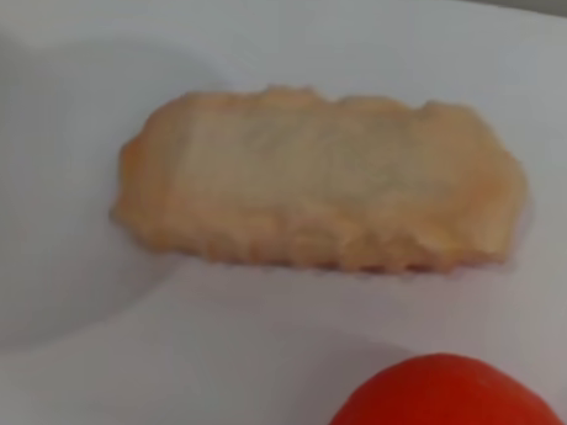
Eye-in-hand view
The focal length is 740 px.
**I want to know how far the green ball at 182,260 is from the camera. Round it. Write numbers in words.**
No green ball in this image

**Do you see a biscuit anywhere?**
Yes

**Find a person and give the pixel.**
Not in frame

